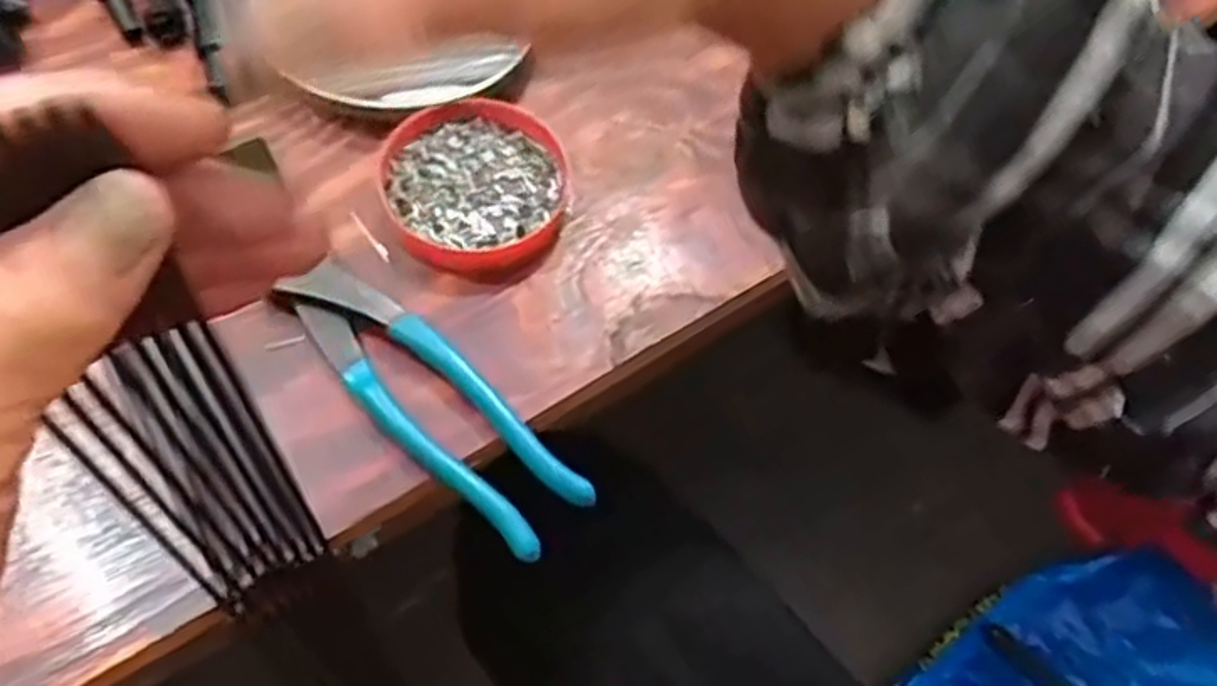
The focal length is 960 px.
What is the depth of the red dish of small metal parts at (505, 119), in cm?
41.2
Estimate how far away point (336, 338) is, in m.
0.357
